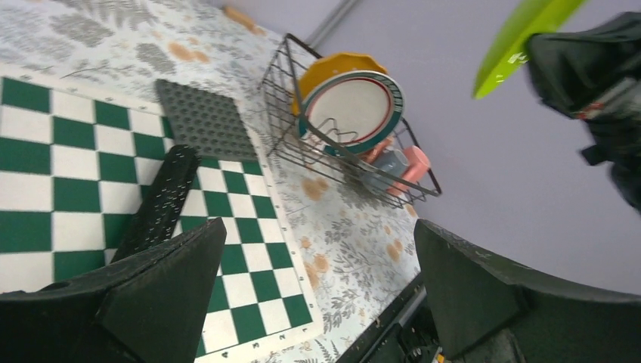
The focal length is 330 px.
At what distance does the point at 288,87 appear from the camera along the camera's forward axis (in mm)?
736

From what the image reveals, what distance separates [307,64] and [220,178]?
568 millimetres

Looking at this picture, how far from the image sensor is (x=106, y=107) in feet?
1.225

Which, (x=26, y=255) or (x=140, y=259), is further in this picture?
(x=26, y=255)

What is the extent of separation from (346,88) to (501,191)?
1.582 ft

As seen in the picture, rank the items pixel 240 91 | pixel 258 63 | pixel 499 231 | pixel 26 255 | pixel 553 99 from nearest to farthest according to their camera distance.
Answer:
1. pixel 26 255
2. pixel 553 99
3. pixel 240 91
4. pixel 258 63
5. pixel 499 231

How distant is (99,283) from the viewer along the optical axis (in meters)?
0.074

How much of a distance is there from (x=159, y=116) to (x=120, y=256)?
0.720 feet

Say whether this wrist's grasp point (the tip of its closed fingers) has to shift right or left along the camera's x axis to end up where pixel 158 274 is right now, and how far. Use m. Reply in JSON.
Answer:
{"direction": "left", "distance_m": 0.043}

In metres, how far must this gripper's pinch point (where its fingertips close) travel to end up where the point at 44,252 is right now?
0.250

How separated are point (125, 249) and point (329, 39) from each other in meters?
0.879

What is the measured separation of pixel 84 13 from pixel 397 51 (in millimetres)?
695

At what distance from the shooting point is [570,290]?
6.8 cm

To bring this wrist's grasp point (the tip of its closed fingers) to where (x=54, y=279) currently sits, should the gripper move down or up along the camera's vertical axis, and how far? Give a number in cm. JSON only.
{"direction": "down", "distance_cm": 5.6}

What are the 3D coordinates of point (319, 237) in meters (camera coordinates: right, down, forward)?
(-0.004, 0.084, 0.518)

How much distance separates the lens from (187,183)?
351mm

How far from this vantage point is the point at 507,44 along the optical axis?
0.284 metres

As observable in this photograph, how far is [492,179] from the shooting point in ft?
2.563

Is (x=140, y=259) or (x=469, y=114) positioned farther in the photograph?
(x=469, y=114)

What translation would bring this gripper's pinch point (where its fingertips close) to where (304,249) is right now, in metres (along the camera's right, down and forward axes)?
(-0.024, 0.076, 0.329)

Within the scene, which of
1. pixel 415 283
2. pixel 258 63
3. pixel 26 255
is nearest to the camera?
pixel 26 255

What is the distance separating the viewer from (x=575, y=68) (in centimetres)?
29.4

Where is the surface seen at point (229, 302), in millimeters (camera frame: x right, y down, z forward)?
(-100, 126, 348)

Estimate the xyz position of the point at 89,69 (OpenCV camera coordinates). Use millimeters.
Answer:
(-280, -139, 387)

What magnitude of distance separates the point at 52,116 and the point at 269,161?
0.284 metres

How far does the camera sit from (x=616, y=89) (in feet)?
0.948
